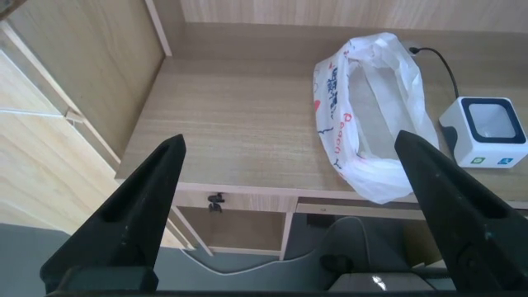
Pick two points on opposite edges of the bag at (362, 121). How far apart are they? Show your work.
Real span ~ 19.8 cm
Opposite edges: (318, 134), (424, 105)
Apparent span = sqrt((424 - 318)**2 + (134 - 105)**2) = 110 px
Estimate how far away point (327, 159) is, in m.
0.487
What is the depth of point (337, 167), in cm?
42.6
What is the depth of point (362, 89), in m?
0.578
